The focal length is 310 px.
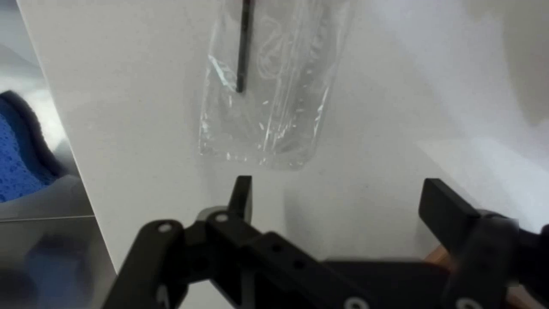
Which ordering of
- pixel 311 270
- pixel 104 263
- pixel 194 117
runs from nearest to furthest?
pixel 311 270 → pixel 194 117 → pixel 104 263

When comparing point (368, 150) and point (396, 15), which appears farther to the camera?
point (368, 150)

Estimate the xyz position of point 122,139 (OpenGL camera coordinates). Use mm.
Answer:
(-93, 10, -191)

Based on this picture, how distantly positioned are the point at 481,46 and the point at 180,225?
7.15 inches

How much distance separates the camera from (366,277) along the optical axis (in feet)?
0.290

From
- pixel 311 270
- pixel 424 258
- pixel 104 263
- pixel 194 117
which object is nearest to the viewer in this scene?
pixel 311 270

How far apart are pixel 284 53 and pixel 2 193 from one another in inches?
15.80

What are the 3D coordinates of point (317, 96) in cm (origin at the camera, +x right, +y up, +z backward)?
(2.4, 3.5, -18.4)

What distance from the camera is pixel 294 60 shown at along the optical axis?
17.4 centimetres

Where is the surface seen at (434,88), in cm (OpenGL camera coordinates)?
(9.3, 3.9, -18.4)

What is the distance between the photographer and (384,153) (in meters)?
0.203

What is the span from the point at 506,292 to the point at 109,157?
0.202m

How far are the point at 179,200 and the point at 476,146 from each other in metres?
0.198

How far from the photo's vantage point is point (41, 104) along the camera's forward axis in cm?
35.8

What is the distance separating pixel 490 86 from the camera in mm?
185

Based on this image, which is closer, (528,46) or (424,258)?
(528,46)

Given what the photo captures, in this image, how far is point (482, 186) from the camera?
0.217 m

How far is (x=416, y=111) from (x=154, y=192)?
174 millimetres

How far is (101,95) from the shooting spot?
0.587 ft

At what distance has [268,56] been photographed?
173 millimetres

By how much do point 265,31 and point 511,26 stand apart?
0.134 m

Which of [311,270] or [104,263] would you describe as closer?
[311,270]

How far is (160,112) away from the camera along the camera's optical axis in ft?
0.605
